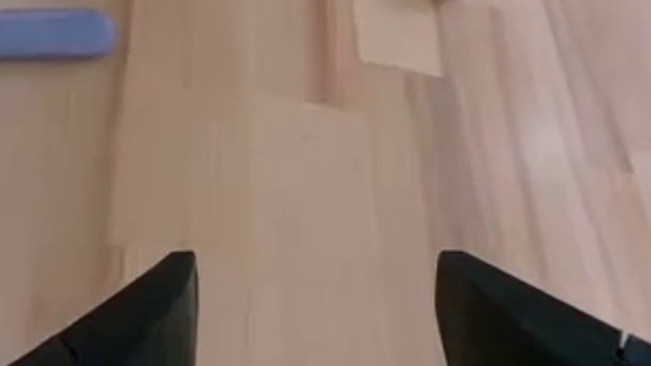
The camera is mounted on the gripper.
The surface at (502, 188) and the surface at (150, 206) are 14.3 centimetres apart.
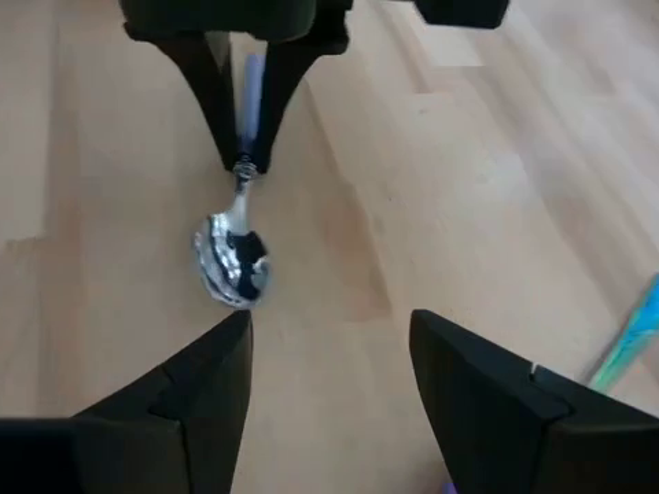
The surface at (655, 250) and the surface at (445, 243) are 12.4 centimetres apart.
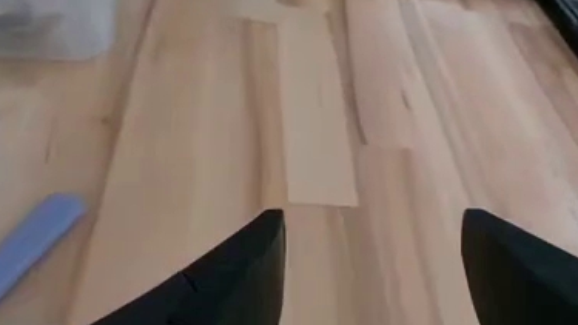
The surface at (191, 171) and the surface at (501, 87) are 26.2 centimetres apart.
